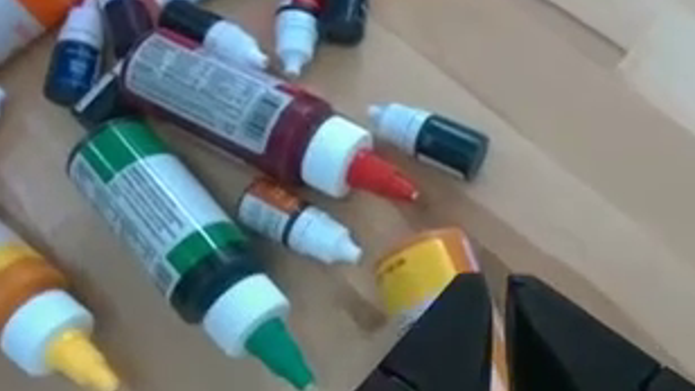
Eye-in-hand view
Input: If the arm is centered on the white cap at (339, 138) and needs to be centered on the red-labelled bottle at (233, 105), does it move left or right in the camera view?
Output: Left.
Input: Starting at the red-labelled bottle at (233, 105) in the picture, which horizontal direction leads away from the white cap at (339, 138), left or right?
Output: Left.
